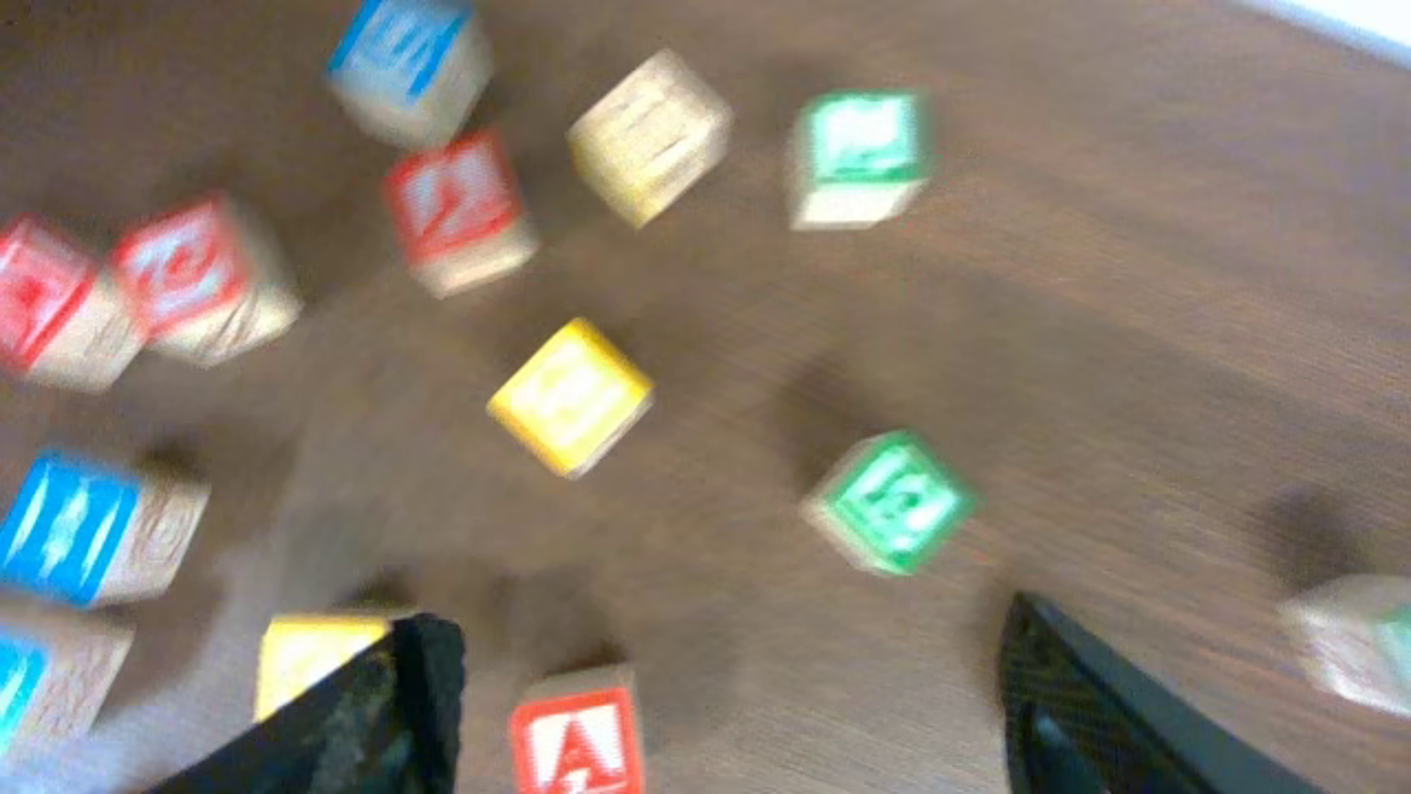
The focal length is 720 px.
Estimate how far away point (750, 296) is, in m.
0.250
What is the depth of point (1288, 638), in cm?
23.8
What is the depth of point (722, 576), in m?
0.234
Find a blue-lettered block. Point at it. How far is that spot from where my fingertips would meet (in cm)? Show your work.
Where the fingertips would meet: at (700, 651), depth ≈ 9.5 cm
Blue-lettered block: at (408, 67), depth ≈ 22.1 cm
Forward = object depth - fingertip depth = 22.1 - 9.5 = 12.6 cm
Right of the fingertips ≈ -9.2 cm
Down from the fingertips ≈ -13.7 cm
Straight-line distance = sqrt(forward^2 + right^2 + down^2) = sqrt(12.6^2 + (-9.2)^2 + (-13.7)^2) = 20.8 cm
